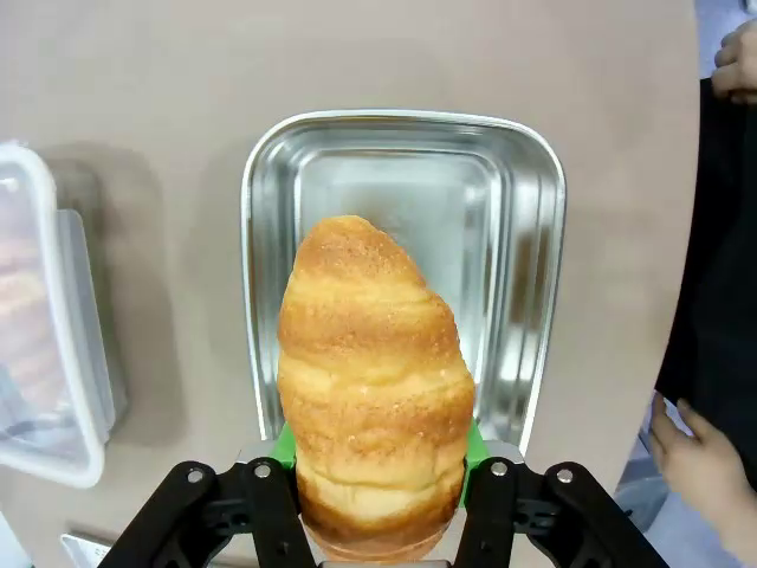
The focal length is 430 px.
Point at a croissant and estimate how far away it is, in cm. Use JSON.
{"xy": [373, 373], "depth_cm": 9.4}
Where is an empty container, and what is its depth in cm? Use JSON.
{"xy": [402, 155], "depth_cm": 20.2}
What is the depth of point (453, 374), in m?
0.103
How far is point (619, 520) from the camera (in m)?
0.077
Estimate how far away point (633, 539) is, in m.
0.070
